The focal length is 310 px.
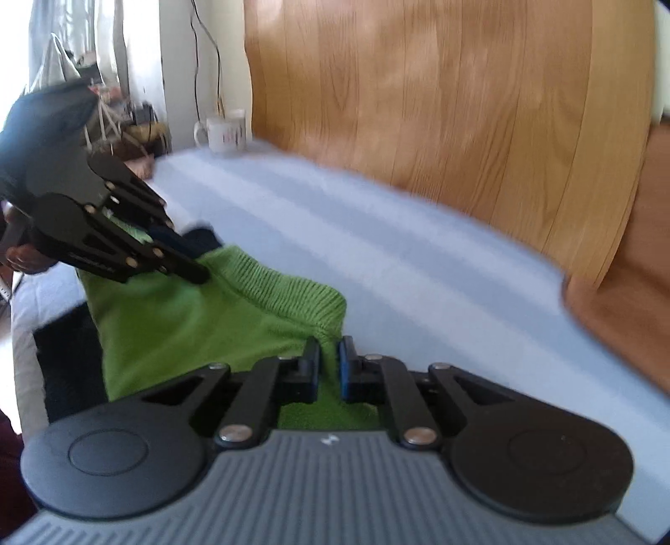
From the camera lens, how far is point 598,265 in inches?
9.92

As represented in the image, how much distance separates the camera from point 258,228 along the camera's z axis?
0.302 meters

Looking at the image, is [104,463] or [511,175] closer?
[104,463]

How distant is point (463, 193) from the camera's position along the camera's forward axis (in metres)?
0.396

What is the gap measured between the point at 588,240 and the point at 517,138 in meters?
0.145

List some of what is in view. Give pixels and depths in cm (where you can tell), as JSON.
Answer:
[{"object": "wooden panel", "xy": [440, 92], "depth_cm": 35.8}, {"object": "white mug", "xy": [224, 130], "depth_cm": 57.1}, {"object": "garment", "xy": [176, 319], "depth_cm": 16.8}, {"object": "curtain", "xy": [109, 43]}]

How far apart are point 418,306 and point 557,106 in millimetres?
268

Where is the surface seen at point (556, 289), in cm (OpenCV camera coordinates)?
(24.6, 1.4, 28.0)

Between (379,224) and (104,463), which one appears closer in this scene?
(104,463)

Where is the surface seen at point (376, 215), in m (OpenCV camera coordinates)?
(0.052, -0.072, 0.368)

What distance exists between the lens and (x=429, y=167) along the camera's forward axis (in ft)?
1.384

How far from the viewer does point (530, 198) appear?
315mm

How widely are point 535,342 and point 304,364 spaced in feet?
0.689

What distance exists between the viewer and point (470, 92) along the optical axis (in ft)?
1.067

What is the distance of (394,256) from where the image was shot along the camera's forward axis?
287mm

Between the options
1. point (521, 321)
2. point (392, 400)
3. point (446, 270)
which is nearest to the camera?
point (392, 400)

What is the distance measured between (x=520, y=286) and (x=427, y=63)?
1.052 feet

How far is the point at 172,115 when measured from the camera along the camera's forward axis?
2.271ft
